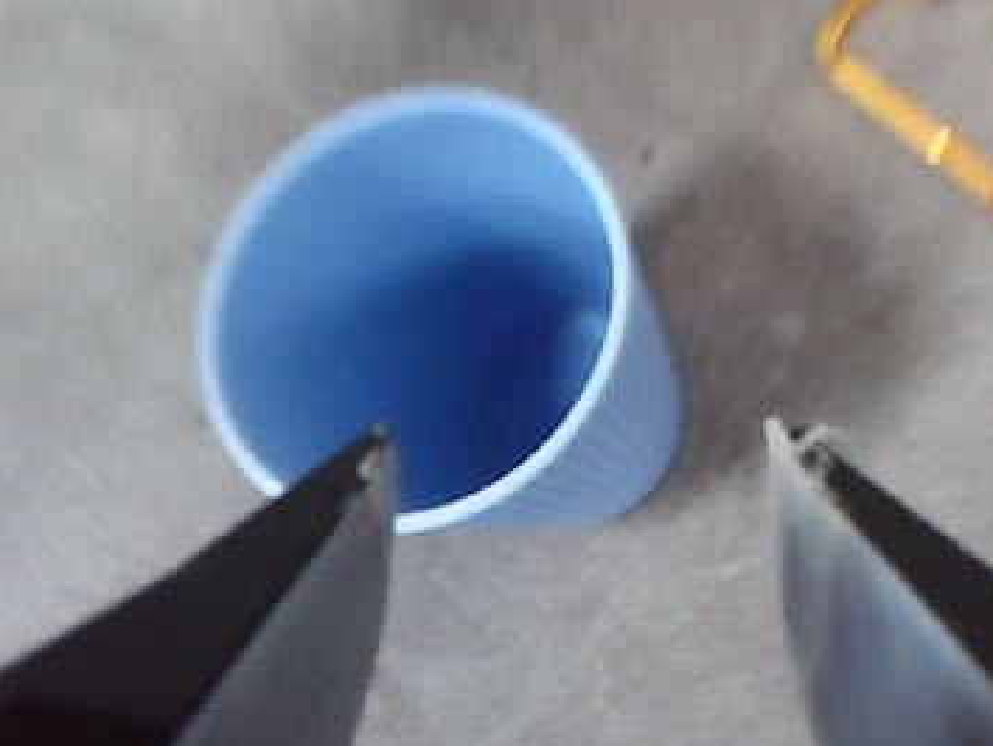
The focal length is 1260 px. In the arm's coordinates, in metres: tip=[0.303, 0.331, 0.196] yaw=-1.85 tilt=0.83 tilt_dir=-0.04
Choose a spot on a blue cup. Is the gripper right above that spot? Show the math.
Blue cup: pixel (427, 279)
Spot straight below the gripper: (785, 643)
Offset right in the image ≈ -0.074 m
Offset up in the image ≈ 0.078 m
Image right, in the arm's axes = (cos(yaw), sin(yaw)) = (cos(-1.85), sin(-1.85)) = (-0.276, -0.961)
Image up, in the arm's axes = (-sin(yaw), cos(yaw)) = (0.961, -0.276)
Move = offset right × image right + offset up × image up = -0.074 × (-0.276, -0.961) + 0.078 × (0.961, -0.276) = (0.095, 0.050) m
Target = tip + move = (0.303, 0.331) + (0.095, 0.050) = (0.398, 0.381) m
Distance to move = √(0.095² + 0.050²) = 0.107 m
Lined up (within 0.02 m)? 0.107 ≥ 0.02, so no
